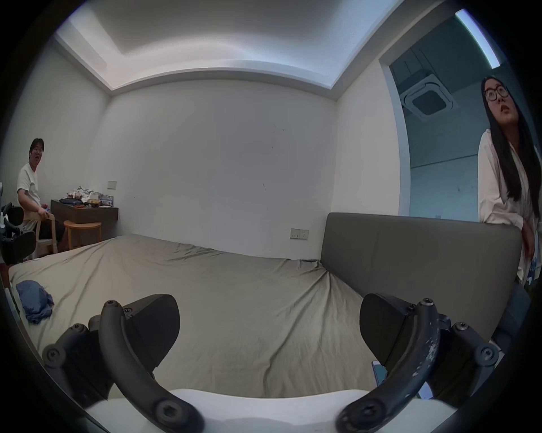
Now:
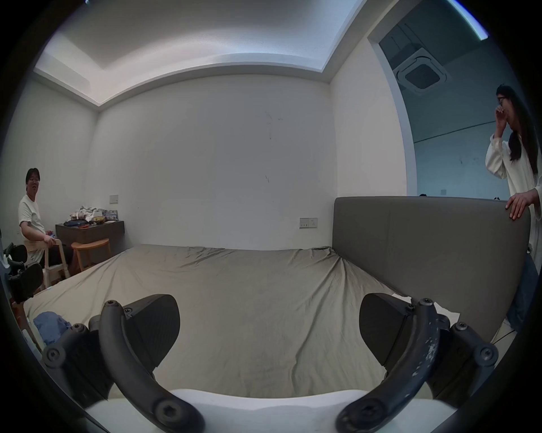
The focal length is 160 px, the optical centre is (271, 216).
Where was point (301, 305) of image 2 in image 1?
[281, 312]
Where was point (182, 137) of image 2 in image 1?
[187, 134]
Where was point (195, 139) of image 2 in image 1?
[199, 138]
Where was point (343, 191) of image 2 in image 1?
[337, 207]
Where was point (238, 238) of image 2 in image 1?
[228, 241]
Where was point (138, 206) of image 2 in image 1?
[135, 195]
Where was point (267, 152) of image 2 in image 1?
[267, 160]
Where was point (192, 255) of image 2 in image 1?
[181, 251]
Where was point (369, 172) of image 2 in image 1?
[363, 190]
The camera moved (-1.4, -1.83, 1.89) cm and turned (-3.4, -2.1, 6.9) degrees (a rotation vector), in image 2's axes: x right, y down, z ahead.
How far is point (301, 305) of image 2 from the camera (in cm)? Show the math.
In image 1: (281, 312)
Lens distortion: too large to triangulate
Estimated depth ≈ 63.0 cm
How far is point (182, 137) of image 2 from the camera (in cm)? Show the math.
In image 1: (187, 134)
Lens distortion: too large to triangulate
Estimated depth ≈ 128.8 cm
